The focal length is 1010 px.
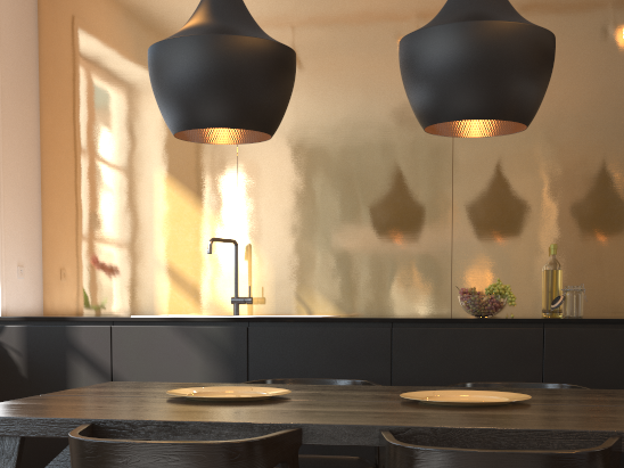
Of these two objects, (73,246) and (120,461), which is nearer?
(120,461)

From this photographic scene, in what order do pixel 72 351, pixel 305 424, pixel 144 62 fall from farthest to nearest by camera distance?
pixel 144 62 > pixel 72 351 > pixel 305 424

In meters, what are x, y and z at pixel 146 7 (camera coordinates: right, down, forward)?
(-0.83, -1.13, 5.31)

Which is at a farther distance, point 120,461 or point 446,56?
point 446,56

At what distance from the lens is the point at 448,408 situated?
8.34 feet

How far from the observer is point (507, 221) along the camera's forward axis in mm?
4876

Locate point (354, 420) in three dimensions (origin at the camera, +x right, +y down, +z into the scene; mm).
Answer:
(97, 424, 2262)

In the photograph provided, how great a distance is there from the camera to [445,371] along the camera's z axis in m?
4.19

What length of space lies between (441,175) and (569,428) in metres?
2.92

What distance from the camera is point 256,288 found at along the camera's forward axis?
509 cm

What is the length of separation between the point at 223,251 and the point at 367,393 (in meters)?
2.28

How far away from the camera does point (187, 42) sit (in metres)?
2.71

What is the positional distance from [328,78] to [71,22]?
4.53ft

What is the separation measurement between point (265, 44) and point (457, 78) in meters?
0.52

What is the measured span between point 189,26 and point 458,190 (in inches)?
94.2

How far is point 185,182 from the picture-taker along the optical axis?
520 cm

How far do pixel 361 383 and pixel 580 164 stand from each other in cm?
184

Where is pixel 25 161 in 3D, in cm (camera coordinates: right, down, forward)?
(-144, -36, 520)

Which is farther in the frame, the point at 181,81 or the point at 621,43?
the point at 621,43

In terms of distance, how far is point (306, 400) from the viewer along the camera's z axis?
2765 mm

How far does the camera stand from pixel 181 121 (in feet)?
9.10

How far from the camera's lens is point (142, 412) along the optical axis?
243 centimetres

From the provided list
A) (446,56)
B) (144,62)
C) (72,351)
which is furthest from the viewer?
(144,62)
